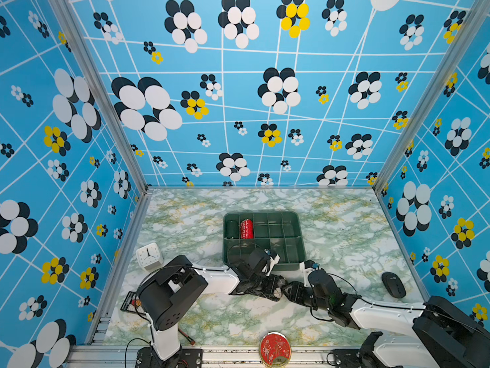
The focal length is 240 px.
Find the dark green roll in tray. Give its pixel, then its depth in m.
(232, 228), 1.007 m
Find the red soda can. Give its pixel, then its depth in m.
(247, 226), 1.006 m
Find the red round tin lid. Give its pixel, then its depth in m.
(276, 348), 0.745 m
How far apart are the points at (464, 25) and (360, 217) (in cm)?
71.0
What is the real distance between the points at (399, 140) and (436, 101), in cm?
18.7
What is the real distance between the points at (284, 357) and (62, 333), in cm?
67.0
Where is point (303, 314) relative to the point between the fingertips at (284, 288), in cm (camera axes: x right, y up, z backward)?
6.4, -8.0, 2.8
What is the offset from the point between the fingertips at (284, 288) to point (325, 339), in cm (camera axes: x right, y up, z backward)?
12.3, -13.9, 8.2
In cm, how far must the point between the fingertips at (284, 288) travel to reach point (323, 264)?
20.4
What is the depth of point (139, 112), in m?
0.958
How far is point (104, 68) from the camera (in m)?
0.838
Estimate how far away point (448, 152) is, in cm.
83.6
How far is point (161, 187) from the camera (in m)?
1.261
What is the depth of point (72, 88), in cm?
77.6
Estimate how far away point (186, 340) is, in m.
0.789
